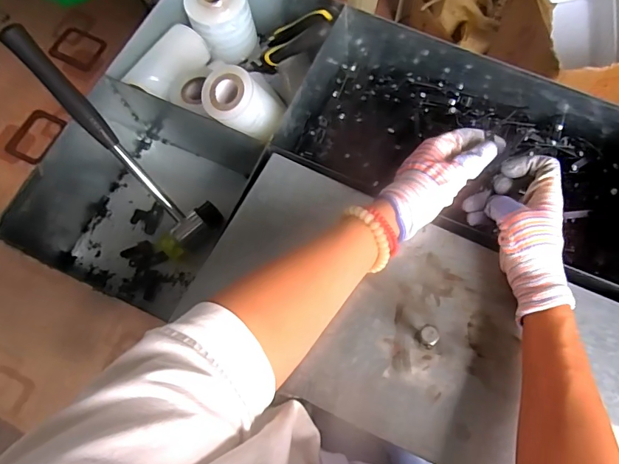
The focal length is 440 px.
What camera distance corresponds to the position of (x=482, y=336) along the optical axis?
381 millimetres

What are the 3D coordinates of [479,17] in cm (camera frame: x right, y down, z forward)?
(50.5, -63.5, 126.1)

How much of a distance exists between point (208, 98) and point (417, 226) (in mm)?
249

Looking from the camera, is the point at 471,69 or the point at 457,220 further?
the point at 471,69

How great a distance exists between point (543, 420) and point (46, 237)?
55.4cm

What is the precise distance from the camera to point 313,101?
57.4 cm

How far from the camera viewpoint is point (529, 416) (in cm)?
31.0

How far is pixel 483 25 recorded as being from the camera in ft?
4.153

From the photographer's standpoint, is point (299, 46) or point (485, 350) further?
point (299, 46)

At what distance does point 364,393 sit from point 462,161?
224mm

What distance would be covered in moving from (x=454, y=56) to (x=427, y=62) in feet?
0.119

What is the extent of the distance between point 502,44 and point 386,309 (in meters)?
1.083

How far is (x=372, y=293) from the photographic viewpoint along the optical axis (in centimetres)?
40.7

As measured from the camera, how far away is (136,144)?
1.969ft

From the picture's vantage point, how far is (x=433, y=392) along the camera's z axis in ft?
1.203

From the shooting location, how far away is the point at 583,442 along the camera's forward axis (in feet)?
0.909

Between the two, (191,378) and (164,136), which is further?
(164,136)

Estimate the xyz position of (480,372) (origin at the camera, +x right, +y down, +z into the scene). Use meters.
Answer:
(0.153, 0.125, 0.372)

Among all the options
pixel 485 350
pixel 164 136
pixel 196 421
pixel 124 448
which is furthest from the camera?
pixel 164 136

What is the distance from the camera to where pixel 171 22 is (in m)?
0.552

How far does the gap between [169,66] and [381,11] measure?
1226 mm

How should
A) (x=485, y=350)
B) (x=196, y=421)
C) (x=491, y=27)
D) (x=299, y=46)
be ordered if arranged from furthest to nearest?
(x=491, y=27) → (x=299, y=46) → (x=485, y=350) → (x=196, y=421)

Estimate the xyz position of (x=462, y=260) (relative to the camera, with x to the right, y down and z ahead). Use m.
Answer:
(0.150, 0.027, 0.412)
